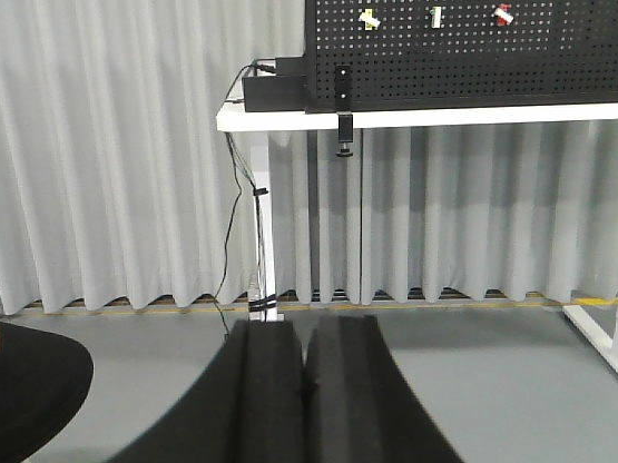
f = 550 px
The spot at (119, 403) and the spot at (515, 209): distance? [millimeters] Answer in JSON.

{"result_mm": 1426}

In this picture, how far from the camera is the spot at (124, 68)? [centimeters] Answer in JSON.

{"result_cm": 178.3}

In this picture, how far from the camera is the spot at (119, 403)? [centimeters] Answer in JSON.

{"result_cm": 158.7}

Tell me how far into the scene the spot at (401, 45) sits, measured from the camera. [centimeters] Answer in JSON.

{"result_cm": 106.5}

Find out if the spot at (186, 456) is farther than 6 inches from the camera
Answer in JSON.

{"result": false}

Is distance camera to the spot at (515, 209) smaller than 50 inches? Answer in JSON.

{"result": false}

